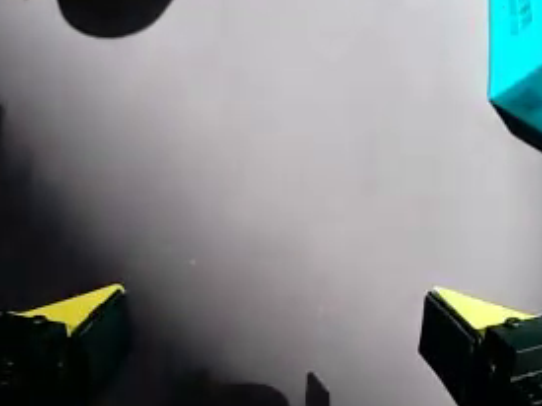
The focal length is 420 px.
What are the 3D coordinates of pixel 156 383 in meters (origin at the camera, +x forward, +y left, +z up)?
(0.308, 0.092, -0.149)

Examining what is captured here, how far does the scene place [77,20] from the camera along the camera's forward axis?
1.166 ft

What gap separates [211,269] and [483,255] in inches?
11.34

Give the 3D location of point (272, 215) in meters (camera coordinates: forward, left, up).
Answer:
(0.363, -0.002, -0.011)

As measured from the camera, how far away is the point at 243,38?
0.397 meters

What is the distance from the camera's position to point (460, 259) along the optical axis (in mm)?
402

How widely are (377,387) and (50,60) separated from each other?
43.3 centimetres

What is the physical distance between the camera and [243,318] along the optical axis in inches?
13.28

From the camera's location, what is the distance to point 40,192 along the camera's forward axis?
12.41 inches

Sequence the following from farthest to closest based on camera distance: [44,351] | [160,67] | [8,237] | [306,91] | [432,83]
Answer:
[432,83] → [306,91] → [160,67] → [8,237] → [44,351]

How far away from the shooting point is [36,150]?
1.053 ft

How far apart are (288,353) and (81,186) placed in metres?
0.224

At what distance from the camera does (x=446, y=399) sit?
0.363m

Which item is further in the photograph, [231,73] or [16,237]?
[231,73]

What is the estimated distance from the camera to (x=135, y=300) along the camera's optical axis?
319 mm

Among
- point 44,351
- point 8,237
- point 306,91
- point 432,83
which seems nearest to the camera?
point 44,351

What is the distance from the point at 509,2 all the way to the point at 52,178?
600mm

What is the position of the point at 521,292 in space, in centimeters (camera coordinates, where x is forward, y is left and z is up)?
(41.3, -28.7, -11.4)

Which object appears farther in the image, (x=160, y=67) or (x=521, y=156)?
(x=521, y=156)

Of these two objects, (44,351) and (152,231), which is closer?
(44,351)

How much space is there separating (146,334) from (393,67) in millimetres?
372

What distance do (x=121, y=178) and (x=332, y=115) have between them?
210 millimetres

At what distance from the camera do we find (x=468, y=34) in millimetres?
488
